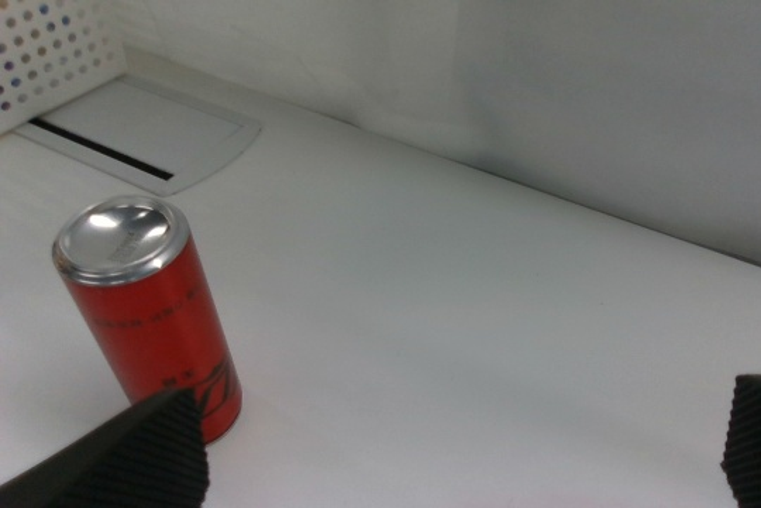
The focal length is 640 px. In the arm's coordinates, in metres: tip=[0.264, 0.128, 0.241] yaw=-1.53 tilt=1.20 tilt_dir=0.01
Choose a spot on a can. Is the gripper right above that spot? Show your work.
Can: at (148, 318)
Where the gripper would land: below the image
Offset right in the image: about -0.132 m
Offset up in the image: about 0.126 m
Image right, in the arm's axes = (cos(yaw), sin(yaw)) = (cos(-1.53), sin(-1.53)) = (0.041, -0.999)
Image up, in the arm's axes = (-sin(yaw), cos(yaw)) = (0.999, 0.041)
Move = offset right * image right + offset up * image up = -0.132 * (0.041, -0.999) + 0.126 * (0.999, 0.041) = (0.120, 0.137) m
Goal = tip + move = (0.264, 0.128) + (0.120, 0.137) = (0.384, 0.265) m
Length of the move = sqrt(0.120^2 + 0.137^2) = 0.182 m
Lined up (within 0.02 m)? 0.182 >= 0.02, so no
